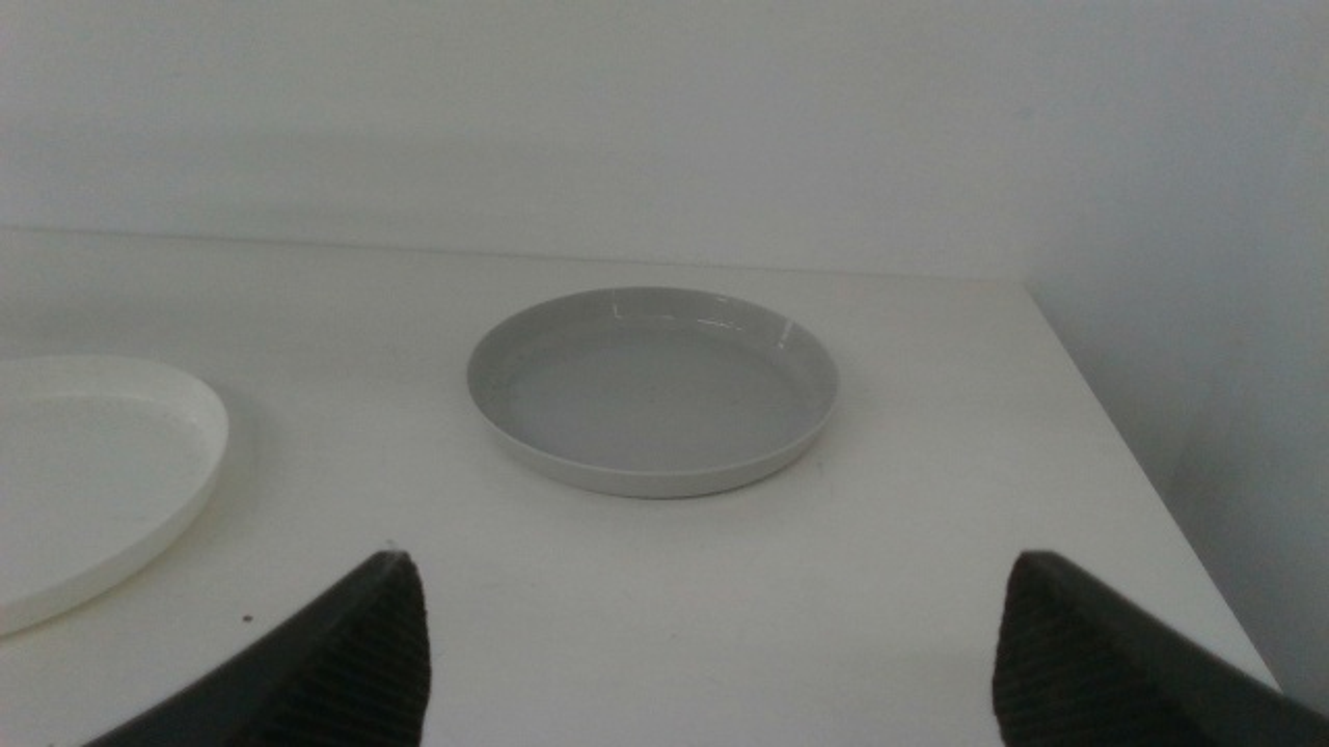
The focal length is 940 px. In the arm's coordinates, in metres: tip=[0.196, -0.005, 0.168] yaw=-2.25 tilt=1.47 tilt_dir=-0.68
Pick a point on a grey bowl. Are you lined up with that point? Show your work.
Grey bowl: at (655, 384)
Going straight down, the gripper lands: below the picture
Gap right in the picture ≈ -0.007 m
Gap up in the picture ≈ 0.340 m
Picture right, in the arm's axes = (cos(yaw), sin(yaw)) = (cos(-2.25), sin(-2.25)) = (-0.628, -0.778)
Picture up, in the arm's axes = (-sin(yaw), cos(yaw)) = (0.778, -0.628)
Move = gap right · picture right + gap up · picture up = -0.007 · (-0.628, -0.778) + 0.340 · (0.778, -0.628) = (0.269, -0.208) m
New position = tip + move = (0.196, -0.005) + (0.269, -0.208) = (0.465, -0.213) m
Length of the move = √(0.269² + (-0.208)²) = 0.340 m
Lined up (within 0.02 m)? 0.340 ≥ 0.02, so no
